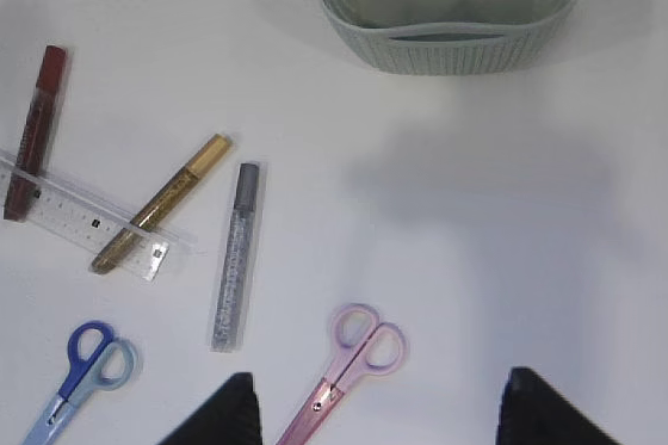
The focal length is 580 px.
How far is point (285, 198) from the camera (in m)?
0.408
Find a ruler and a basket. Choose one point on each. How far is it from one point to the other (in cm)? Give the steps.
Ruler: at (80, 216), depth ≈ 41.0 cm
Basket: at (445, 30), depth ≈ 31.7 cm
Difference across the image ≈ 26.1 cm
Depth difference = 41.0 − 31.7 = 9.3 cm
Straight-line distance = √(difference across the image² + depth difference²) = √(26.1² + 9.3²) = 27.7 cm
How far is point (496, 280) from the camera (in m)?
0.385
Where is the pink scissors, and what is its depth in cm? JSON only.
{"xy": [336, 400], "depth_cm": 38.7}
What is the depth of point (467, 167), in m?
0.395
